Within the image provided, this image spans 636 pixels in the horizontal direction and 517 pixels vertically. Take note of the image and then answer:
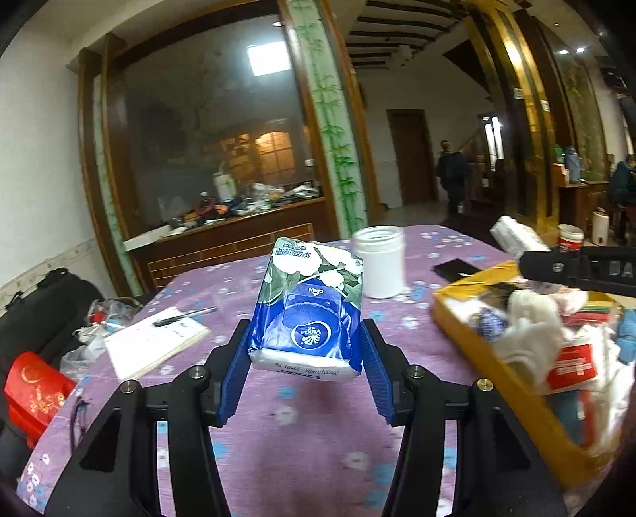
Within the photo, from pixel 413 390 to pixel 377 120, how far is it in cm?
498.4

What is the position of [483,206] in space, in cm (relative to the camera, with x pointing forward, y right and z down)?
(247.0, 226.7, -69.0)

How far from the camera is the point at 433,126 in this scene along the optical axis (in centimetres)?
391.9

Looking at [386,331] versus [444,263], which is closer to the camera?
[386,331]

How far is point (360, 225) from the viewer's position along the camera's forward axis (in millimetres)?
1443

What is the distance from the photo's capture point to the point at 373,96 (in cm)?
380.7

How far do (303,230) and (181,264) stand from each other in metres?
0.695

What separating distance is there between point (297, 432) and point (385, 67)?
4.555 metres

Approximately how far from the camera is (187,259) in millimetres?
1234

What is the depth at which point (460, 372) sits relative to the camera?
207 mm

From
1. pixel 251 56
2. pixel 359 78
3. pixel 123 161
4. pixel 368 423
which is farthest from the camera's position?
pixel 359 78

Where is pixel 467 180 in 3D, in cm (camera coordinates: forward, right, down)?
(262.2, 216.3, -106.6)

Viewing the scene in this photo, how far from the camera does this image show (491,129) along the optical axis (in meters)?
2.483

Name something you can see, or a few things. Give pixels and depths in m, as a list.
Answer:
- white jar (380, 263): 0.373 m
- blue tissue pack (308, 308): 0.115 m

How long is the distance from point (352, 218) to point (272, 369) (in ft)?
4.549

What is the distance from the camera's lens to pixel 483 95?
10.485 feet

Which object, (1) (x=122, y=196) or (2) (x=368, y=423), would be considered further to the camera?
(1) (x=122, y=196)

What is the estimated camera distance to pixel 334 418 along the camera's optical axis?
0.200 m
